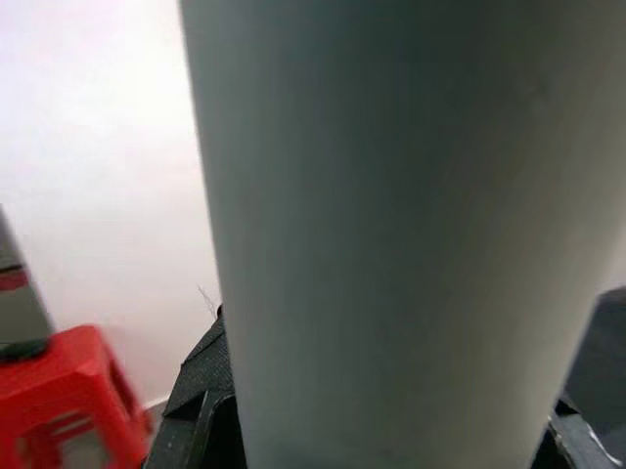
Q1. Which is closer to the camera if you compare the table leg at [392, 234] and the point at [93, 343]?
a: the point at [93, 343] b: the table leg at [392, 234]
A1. b

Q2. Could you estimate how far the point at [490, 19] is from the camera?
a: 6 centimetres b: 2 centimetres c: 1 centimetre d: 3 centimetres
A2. d

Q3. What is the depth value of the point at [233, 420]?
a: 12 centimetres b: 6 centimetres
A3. b

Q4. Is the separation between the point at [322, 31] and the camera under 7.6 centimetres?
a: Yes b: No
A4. a

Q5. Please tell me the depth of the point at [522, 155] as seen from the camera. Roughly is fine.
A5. 4 centimetres

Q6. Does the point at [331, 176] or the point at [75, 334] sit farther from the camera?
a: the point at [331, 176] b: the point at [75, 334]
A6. b

